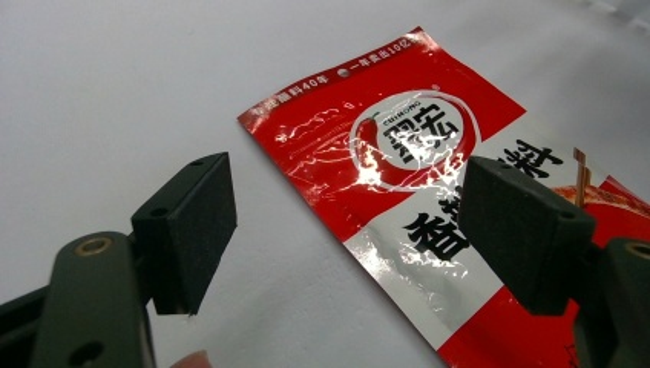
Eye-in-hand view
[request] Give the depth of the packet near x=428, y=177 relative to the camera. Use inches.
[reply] 7.0 inches
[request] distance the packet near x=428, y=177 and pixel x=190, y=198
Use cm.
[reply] 13.3 centimetres
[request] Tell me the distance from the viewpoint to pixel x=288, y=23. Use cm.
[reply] 26.2 centimetres
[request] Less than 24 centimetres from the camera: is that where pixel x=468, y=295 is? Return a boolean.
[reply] true
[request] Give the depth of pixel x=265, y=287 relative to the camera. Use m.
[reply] 0.148 metres
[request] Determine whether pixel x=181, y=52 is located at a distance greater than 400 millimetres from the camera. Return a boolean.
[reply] false
